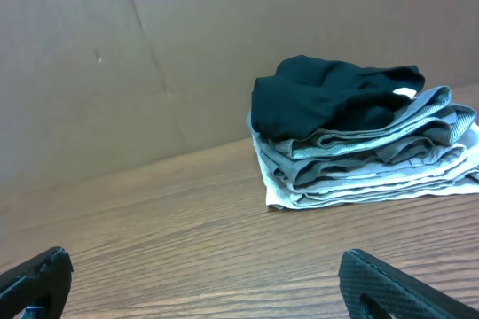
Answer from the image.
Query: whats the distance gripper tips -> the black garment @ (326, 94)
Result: 31.9 cm
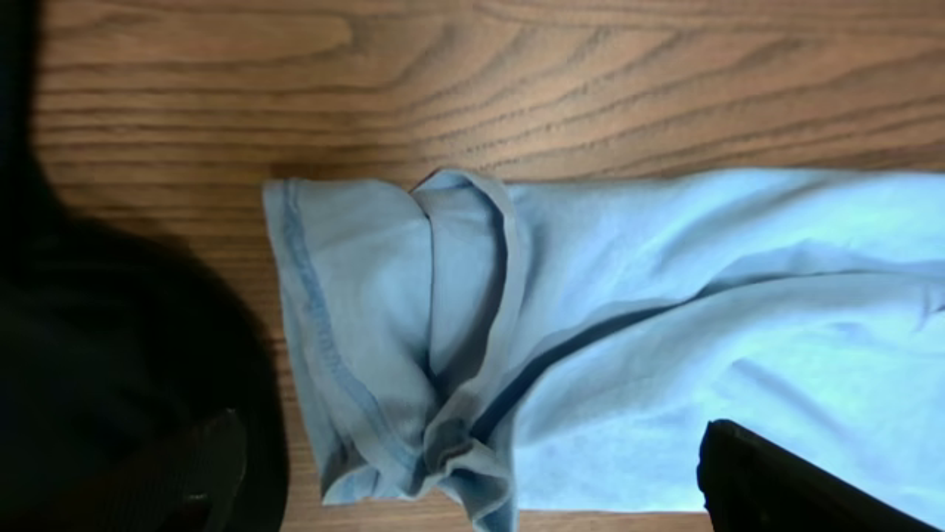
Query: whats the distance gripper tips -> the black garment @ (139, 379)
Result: 16.0 cm
